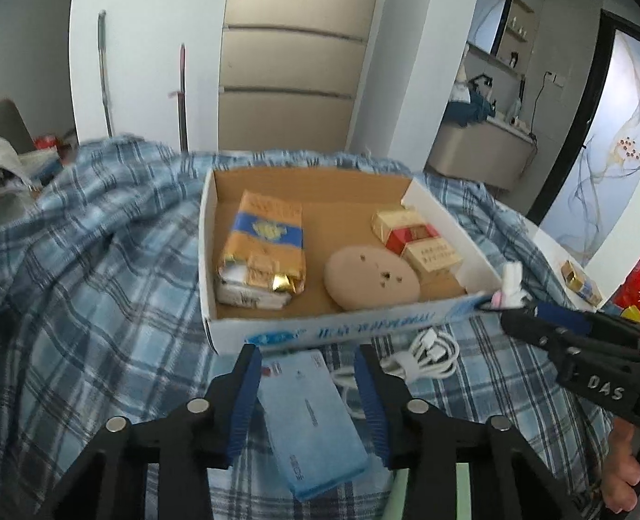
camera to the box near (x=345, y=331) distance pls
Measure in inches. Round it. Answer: 7 inches
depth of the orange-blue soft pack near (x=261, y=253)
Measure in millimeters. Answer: 186 millimeters
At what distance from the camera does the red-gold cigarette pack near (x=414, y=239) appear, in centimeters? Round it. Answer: 27 centimeters
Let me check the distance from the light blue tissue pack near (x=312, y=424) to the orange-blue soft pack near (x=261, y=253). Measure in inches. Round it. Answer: 4 inches
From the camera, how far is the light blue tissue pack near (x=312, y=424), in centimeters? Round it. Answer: 12 centimeters
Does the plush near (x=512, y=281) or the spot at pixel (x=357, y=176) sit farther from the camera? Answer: the spot at pixel (x=357, y=176)
